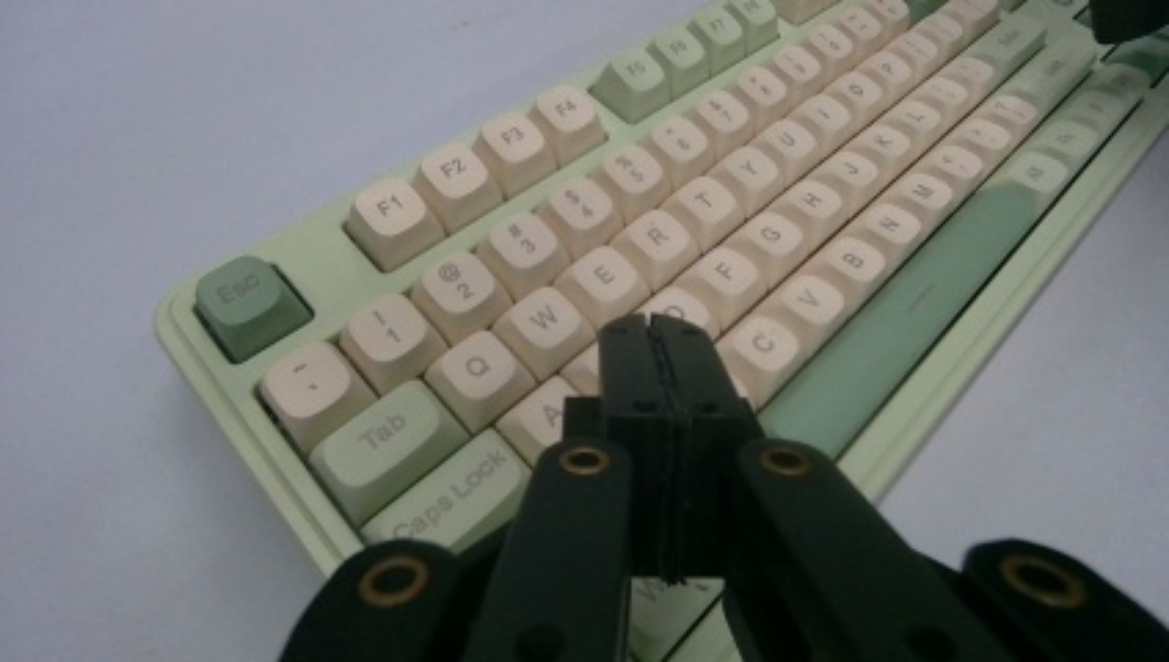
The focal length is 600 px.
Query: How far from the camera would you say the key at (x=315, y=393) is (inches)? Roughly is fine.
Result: Seen from the camera, the key at (x=315, y=393) lies at a depth of 5 in.
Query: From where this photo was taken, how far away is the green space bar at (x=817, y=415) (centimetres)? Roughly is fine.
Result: The z-distance from the camera to the green space bar at (x=817, y=415) is 13 cm.
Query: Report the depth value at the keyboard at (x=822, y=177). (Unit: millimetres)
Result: The estimated depth of the keyboard at (x=822, y=177) from the camera is 171 mm.
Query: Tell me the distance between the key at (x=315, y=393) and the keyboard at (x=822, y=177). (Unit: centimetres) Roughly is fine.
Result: distance from the key at (x=315, y=393) to the keyboard at (x=822, y=177) is roughly 14 cm
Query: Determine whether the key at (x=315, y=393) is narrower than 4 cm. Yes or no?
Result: Yes
